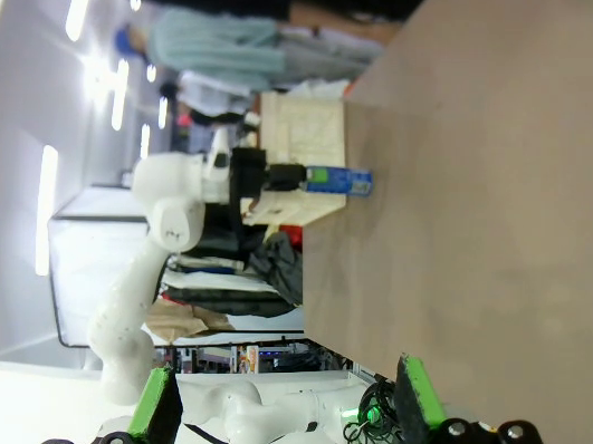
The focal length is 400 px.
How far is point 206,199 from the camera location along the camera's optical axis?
706 mm

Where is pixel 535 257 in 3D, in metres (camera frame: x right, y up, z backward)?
(0.243, -0.032, -0.366)

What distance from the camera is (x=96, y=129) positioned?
3.719 m

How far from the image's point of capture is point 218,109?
12.003ft

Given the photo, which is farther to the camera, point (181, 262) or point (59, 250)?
point (59, 250)

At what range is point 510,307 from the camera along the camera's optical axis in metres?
0.396

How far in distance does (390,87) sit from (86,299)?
2.172m

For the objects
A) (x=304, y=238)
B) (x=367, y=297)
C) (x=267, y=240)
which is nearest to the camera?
(x=367, y=297)

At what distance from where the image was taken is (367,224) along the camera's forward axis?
0.789m

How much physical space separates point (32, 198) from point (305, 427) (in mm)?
2685

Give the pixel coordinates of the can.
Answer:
(341, 182)

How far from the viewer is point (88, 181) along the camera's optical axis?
3517 millimetres

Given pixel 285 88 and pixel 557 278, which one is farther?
pixel 285 88

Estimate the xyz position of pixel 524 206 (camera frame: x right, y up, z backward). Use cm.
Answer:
(24.1, 1.8, -38.7)

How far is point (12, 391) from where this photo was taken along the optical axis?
5.048ft

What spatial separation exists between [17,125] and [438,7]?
2.954 metres

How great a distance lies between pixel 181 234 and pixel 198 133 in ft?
13.724

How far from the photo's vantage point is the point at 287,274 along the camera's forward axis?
70.85 inches
